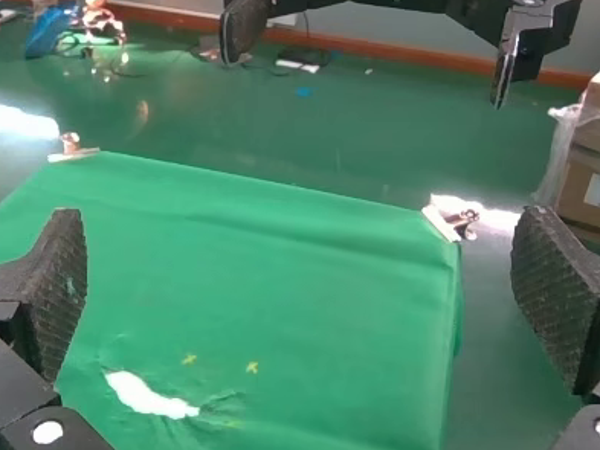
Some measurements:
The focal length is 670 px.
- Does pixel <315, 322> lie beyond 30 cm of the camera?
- yes
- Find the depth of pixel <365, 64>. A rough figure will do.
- about 316 cm
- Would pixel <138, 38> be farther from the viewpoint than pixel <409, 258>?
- yes
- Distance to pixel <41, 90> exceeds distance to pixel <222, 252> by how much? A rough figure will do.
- about 197 cm
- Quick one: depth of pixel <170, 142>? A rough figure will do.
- about 248 cm
